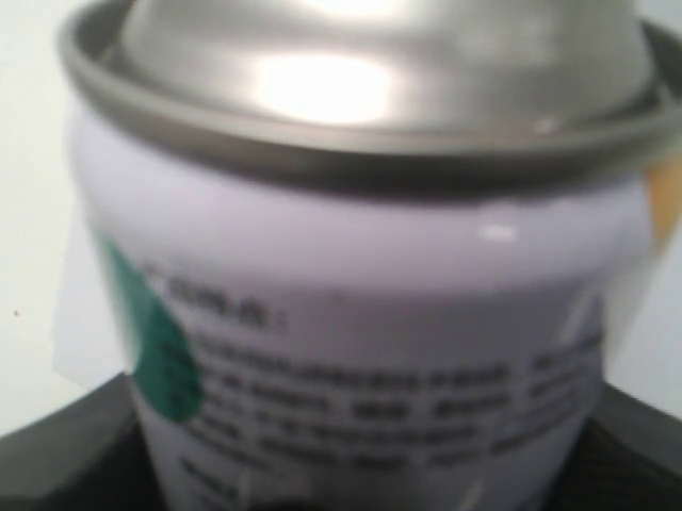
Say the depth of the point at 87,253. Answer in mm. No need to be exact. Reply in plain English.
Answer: By my estimate, the point at 87,253 is 180 millimetres from the camera.
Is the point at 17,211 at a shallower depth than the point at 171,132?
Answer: No
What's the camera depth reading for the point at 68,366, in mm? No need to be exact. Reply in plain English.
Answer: The camera depth at the point at 68,366 is 197 millimetres.
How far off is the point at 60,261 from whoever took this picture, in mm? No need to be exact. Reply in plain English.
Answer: From the viewpoint of this photo, the point at 60,261 is 186 millimetres away.
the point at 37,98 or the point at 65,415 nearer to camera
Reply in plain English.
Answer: Measured from the camera, the closer of the point at 37,98 and the point at 65,415 is the point at 65,415.
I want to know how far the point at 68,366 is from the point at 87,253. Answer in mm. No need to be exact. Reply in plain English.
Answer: The estimated distance from the point at 87,253 to the point at 68,366 is 48 millimetres.
